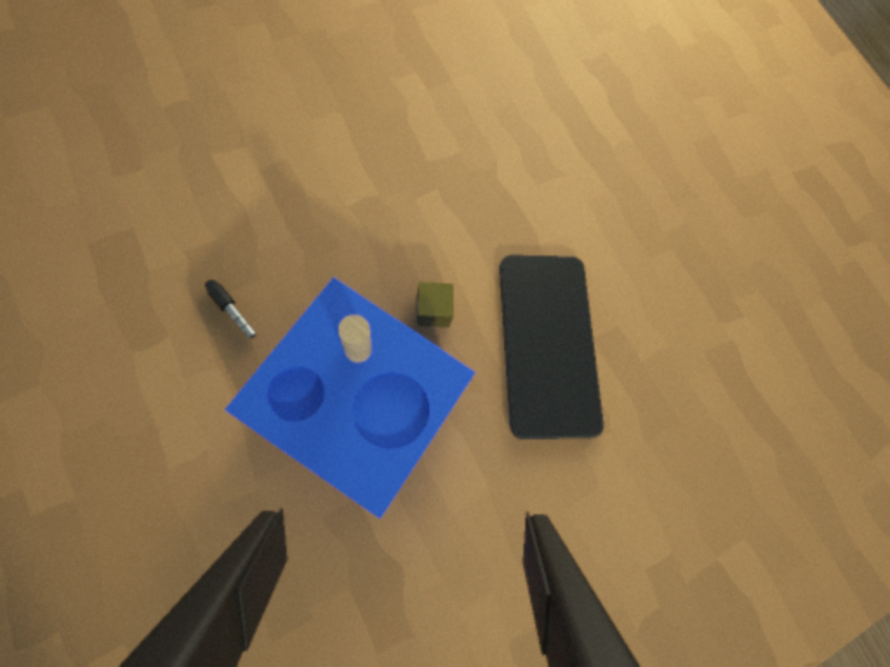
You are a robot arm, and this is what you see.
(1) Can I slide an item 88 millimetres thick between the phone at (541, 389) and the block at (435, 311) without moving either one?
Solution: No.
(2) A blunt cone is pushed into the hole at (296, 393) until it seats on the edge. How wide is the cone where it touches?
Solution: Approximately 32 millimetres.
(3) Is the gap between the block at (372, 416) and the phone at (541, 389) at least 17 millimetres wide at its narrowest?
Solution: Yes.
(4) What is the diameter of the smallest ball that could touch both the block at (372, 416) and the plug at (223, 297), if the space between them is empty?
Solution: Approximately 35 millimetres.
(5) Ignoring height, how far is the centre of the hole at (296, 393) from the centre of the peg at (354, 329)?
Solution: Approximately 44 millimetres.
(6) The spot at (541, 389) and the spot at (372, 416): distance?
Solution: Approximately 133 millimetres.
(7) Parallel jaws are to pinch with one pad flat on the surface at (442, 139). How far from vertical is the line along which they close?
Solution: Approximately 0°.
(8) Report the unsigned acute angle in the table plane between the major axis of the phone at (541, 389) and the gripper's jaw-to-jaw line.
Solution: Approximately 87°.
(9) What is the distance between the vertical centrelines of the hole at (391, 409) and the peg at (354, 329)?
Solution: Approximately 41 millimetres.
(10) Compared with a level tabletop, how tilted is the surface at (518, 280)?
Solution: Approximately 0°.
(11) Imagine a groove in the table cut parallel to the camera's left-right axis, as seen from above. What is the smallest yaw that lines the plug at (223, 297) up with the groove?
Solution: Approximately 49°.
